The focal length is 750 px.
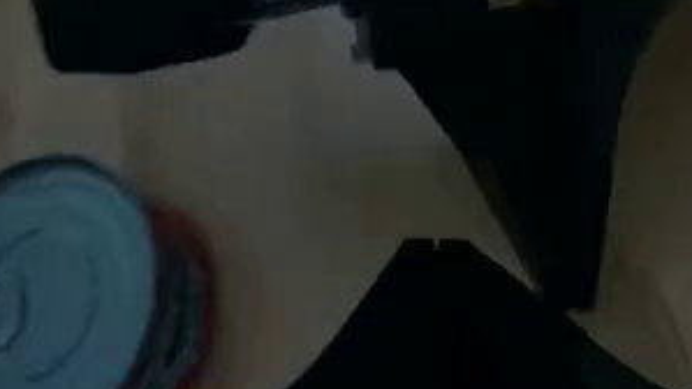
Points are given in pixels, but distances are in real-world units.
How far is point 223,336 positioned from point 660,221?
0.409 ft

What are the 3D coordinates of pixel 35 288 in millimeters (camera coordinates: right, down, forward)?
(-86, 26, 212)

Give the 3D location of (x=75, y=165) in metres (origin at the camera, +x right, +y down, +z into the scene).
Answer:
(-0.079, -0.009, 0.221)

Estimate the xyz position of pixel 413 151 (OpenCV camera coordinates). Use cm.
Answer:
(2.0, -1.3, 21.9)

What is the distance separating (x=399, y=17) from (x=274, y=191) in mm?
100

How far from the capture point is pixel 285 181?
0.231 m

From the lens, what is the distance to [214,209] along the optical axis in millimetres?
237

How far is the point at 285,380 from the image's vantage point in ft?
0.696

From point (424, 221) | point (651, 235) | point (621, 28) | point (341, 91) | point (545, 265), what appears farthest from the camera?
point (341, 91)

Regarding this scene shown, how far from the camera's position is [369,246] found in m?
0.215

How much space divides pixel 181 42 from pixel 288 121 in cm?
10.1

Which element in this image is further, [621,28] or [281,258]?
[281,258]

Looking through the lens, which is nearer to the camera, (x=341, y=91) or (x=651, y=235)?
(x=651, y=235)

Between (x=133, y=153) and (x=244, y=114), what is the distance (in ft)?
0.138

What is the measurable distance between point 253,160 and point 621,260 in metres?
0.113

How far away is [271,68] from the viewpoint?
246 mm

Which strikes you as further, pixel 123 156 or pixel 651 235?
pixel 123 156

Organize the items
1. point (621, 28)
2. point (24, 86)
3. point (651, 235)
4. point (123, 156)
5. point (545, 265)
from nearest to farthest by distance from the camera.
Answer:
point (621, 28) < point (545, 265) < point (651, 235) < point (123, 156) < point (24, 86)

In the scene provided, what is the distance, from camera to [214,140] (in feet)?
0.806

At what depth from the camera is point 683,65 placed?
19.9cm

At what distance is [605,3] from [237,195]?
131 mm

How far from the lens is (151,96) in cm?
26.0

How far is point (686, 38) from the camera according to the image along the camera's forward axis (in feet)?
0.659
